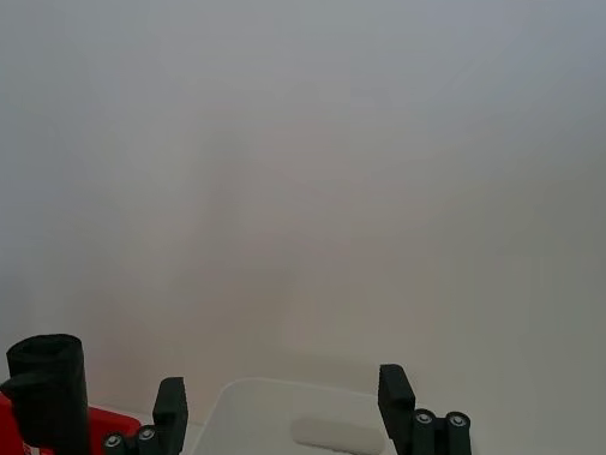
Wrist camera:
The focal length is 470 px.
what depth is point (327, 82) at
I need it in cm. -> Maybe 38.2 cm.
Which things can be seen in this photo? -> The photo shows black gripper fingers, a white container, a black cylindrical object, part of a red object with white markings, and a pale plain background.
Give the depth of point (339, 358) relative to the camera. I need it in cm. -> Roughly 44.7 cm from the viewpoint.
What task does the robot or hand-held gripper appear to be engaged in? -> Possibly reaching toward a white container
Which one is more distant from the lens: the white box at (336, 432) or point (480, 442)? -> Farther: point (480, 442)
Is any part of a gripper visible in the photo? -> Yes, black gripper fingers are visible near the bottom of the photo.
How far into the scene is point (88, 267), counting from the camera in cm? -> Maybe 45.4 cm.
